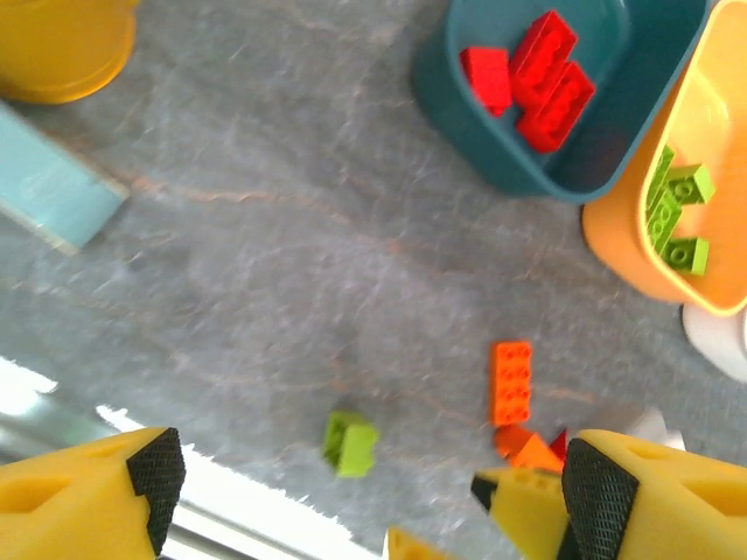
lateral delta fingertips to the red lego at x=535, y=67
(Unit: inches) Roughly is fine. 5 inches to the right.
Is the dark teal container at x=636, y=43 at a distance of less than 7.9 inches from the tips of the gripper fingers? True or false? False.
I want to know the distance between the gripper fingertips and the orange brick at x=511, y=356. (Unit: inches) Roughly is fine. 11 inches.
